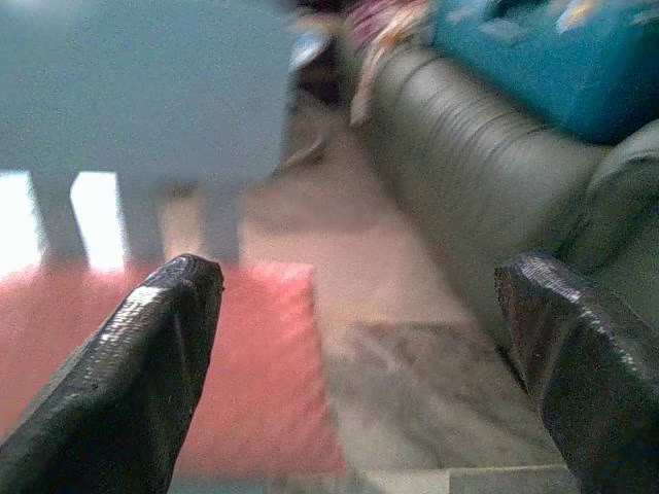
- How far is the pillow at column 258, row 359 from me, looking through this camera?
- 40.2 centimeters from the camera.
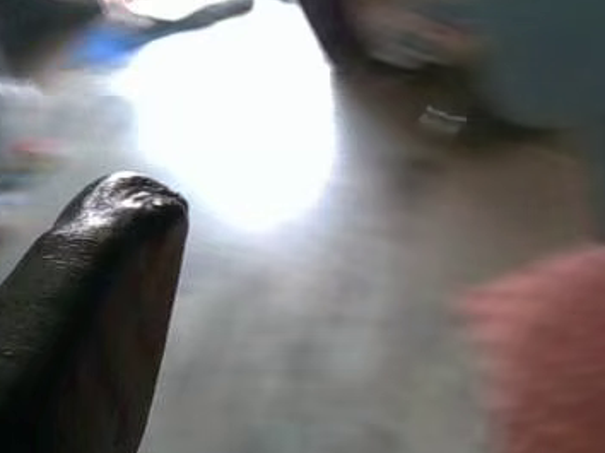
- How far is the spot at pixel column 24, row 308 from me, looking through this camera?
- 7.0 centimeters from the camera.
